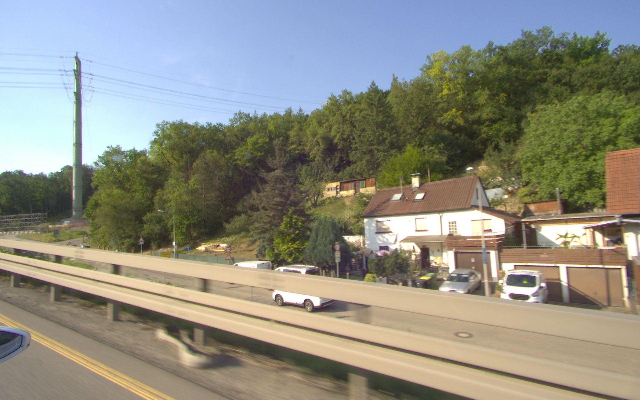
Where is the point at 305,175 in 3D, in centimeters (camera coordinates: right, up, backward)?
(-323, 628, -7056)

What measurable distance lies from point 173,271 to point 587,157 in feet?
152

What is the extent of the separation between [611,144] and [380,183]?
77.2ft

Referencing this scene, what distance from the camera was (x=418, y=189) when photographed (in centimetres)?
3353

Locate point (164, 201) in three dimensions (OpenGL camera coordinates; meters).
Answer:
(-28.21, 0.87, -59.14)

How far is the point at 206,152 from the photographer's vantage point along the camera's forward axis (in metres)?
65.2

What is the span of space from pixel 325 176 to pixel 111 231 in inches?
1660

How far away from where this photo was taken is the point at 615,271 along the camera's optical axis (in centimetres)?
1954

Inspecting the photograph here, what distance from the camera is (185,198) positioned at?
180 ft

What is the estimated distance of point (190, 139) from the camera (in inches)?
2887

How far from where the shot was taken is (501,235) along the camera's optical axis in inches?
1023

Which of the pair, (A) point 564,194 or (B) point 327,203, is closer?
(A) point 564,194

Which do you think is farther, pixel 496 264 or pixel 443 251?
pixel 443 251

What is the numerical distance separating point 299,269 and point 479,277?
1253 centimetres

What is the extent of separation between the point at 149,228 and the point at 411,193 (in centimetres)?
4666

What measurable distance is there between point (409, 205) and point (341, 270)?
9.14 m

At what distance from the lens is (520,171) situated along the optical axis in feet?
121

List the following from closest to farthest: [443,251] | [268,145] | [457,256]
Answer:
[457,256]
[443,251]
[268,145]

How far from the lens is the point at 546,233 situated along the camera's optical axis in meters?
26.8

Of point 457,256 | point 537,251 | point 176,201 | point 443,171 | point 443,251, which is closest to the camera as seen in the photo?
point 537,251

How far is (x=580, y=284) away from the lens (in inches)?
815

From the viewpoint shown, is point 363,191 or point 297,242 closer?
point 297,242

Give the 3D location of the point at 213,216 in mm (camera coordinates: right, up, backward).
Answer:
(-19401, -1833, -59309)
